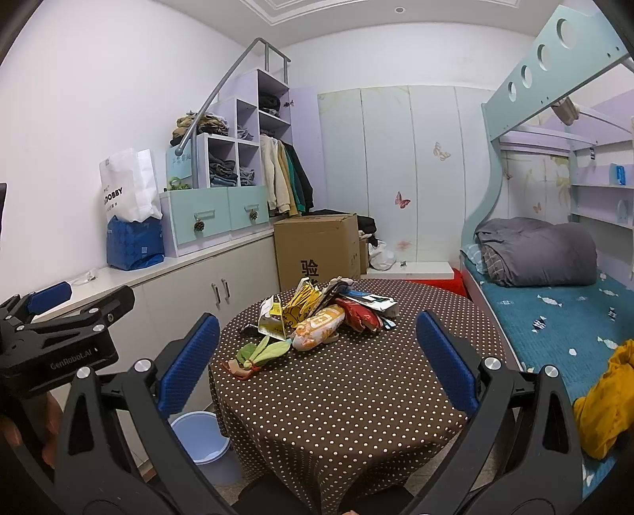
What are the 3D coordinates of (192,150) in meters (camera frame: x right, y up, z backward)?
(-0.631, 0.469, -1.044)

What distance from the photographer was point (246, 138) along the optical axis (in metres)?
1.468

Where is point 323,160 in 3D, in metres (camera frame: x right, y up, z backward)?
(0.040, 0.682, -1.910)

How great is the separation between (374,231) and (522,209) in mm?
1272

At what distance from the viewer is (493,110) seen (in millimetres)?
1182

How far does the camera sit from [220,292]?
1061 mm

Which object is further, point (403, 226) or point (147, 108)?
point (403, 226)

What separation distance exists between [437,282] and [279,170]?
1.302 meters

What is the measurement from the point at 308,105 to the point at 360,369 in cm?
202.3

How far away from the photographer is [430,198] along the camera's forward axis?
5.688 feet

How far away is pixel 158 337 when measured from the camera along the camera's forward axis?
71.6 cm

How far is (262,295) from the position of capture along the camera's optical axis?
1374 millimetres

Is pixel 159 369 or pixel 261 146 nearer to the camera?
pixel 159 369

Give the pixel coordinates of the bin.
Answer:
[202, 444]

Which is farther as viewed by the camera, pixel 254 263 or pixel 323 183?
pixel 323 183

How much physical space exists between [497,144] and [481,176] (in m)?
0.310

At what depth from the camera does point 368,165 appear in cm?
184.8

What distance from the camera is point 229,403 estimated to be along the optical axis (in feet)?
0.885
